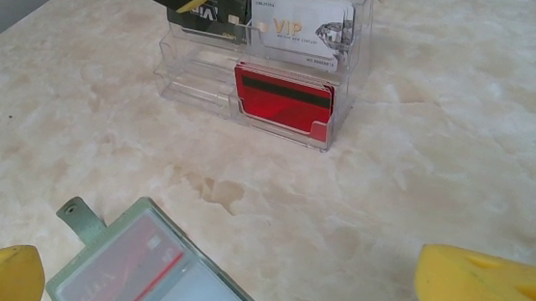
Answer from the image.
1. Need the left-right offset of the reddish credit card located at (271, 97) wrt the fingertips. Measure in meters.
0.039 m right
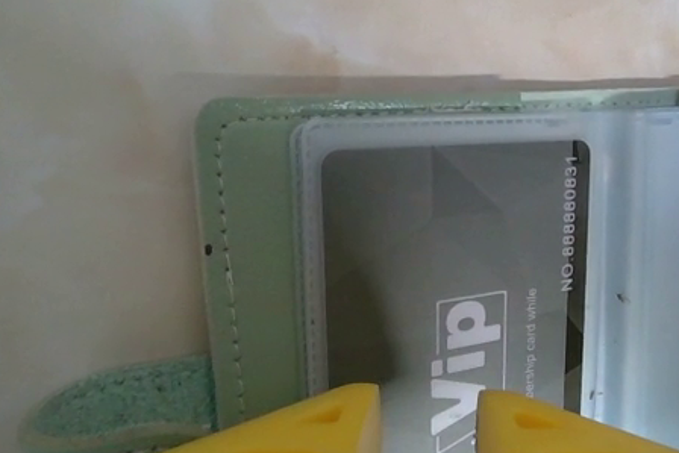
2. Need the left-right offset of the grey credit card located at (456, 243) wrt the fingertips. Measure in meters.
0.005 m right
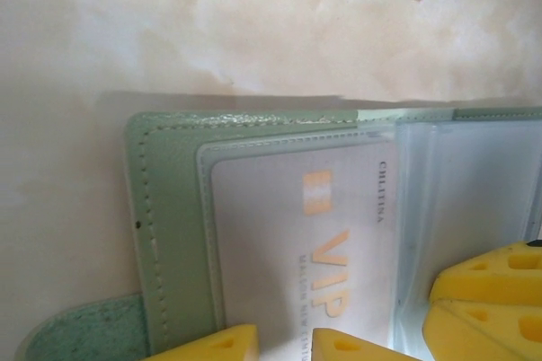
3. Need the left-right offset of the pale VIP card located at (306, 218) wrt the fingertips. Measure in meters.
0.006 m right
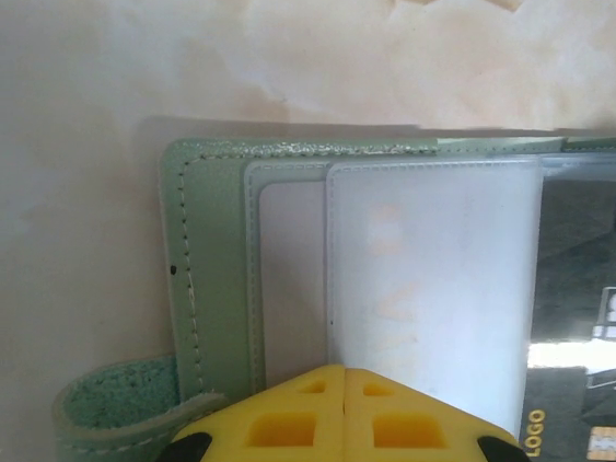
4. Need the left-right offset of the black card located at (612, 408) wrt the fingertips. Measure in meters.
0.073 m right
